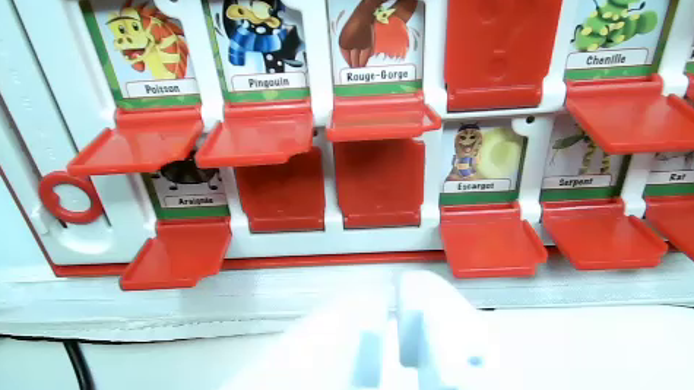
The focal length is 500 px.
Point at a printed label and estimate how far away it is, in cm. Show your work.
Position in the image: (142, 50)
Opposite edges: (101, 65), (184, 37)
Size in pixels = sqrt((184 - 101)**2 + (65 - 37)**2) = 88 px
Actual size ~ 2.5 cm
Depth = focal length * actual size / size in pixels = 500 * 2.5 / 88 = 14.2 cm
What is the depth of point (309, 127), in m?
0.14
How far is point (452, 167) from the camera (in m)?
0.16
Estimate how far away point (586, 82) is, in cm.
14.2
